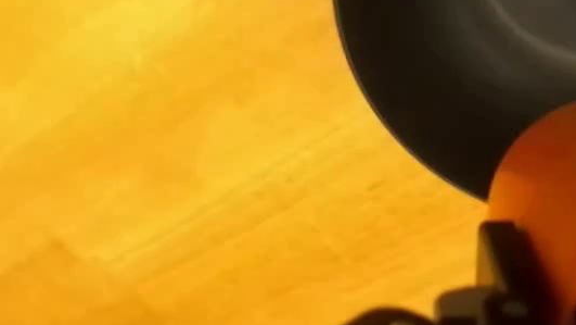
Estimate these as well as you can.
Input: depth from camera for point x=360, y=172
I need it in centimeters. Number only.
Output: 41
Input: depth from camera for point x=525, y=51
I need it in centimeters. Number only.
Output: 33
Input: depth from camera for point x=145, y=103
I need it in centimeters. Number only.
Output: 44
Input: depth from camera for point x=110, y=35
I need it in centimeters. Number only.
Output: 42
Input: depth from camera for point x=11, y=171
I need it in centimeters. Number only.
Output: 51
Input: depth from camera for point x=231, y=304
I need it in centimeters. Number only.
Output: 50
